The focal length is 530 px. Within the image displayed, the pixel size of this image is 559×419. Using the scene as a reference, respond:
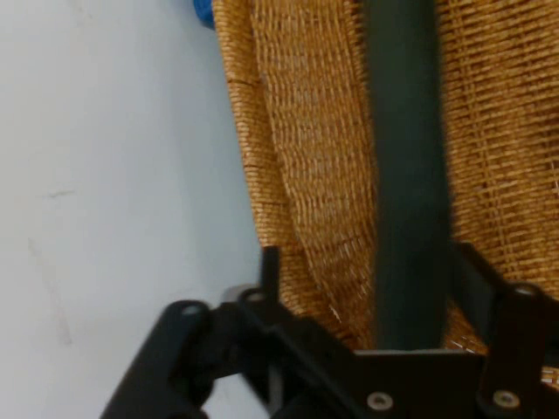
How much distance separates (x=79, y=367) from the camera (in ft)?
1.092

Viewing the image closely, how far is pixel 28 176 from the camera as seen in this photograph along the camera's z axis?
348 mm

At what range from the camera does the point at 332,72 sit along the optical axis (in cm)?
29.6

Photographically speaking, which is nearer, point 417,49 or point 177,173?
point 417,49

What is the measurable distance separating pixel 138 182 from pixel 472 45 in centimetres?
24.9

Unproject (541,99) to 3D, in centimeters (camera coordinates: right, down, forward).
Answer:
(12.8, -5.3, 26.1)

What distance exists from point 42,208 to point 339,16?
22.3cm

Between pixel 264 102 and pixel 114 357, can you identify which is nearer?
pixel 264 102

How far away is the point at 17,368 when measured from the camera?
31.1 centimetres

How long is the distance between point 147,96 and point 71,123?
0.064 meters

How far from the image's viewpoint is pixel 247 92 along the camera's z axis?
0.914 ft

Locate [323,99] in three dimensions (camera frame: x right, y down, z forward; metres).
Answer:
(0.024, -0.061, 0.295)

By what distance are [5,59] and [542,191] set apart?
0.347m

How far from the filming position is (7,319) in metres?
0.315

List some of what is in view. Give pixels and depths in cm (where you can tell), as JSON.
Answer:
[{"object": "woven basket wall", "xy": [305, 157], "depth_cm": 28.9}, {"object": "cucumber", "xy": [408, 174]}, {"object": "white table", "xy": [106, 174], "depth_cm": 38.5}]

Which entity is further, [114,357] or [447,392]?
[114,357]

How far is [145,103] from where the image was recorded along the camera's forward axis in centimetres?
41.6

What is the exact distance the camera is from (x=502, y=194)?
269mm
